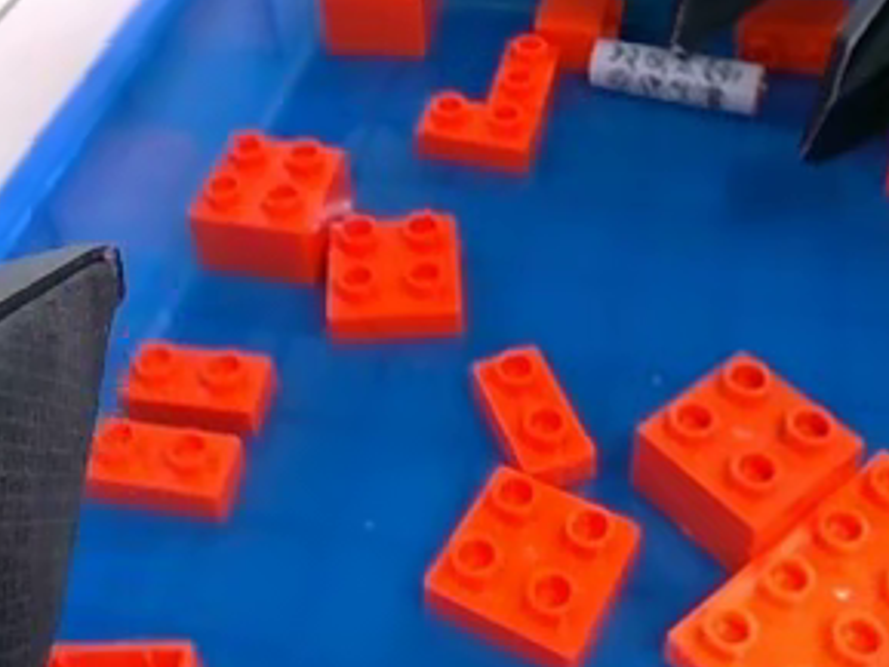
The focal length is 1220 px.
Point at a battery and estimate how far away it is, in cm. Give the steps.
Location: (678, 78)
Edge pixels: (592, 62), (765, 92)
Span in the image = sqrt((765 - 592)**2 + (92 - 62)**2) = 176 px
True span ~ 4.5 cm
Depth = focal length * true span / span in the image = 1220 * 4.5 / 176 = 31.2 cm
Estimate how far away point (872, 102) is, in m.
0.26
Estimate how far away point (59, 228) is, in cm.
23.5
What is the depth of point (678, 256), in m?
0.28
